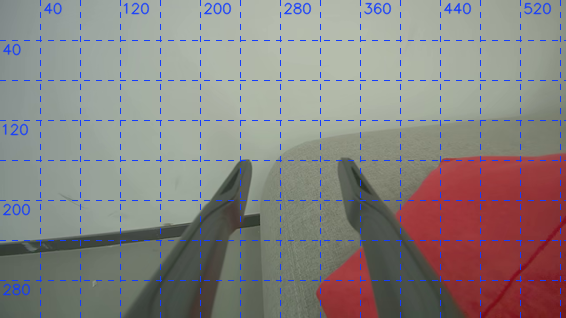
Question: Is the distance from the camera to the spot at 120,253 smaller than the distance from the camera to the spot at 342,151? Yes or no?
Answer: No

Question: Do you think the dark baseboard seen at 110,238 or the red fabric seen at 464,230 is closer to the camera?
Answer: The red fabric

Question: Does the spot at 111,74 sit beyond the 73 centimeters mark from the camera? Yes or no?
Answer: No

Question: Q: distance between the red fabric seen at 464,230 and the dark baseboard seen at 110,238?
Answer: Approx. 77.1 centimeters

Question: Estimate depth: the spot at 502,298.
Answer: Approx. 7.8 centimeters

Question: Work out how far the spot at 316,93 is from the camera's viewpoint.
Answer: Approx. 42.7 centimeters

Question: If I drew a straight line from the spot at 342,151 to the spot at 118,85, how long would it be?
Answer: Approx. 39.4 centimeters

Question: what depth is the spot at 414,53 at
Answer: Approx. 40.0 centimeters

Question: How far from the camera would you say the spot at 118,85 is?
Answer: Approx. 37.6 centimeters

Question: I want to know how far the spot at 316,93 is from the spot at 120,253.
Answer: Approx. 65.5 centimeters

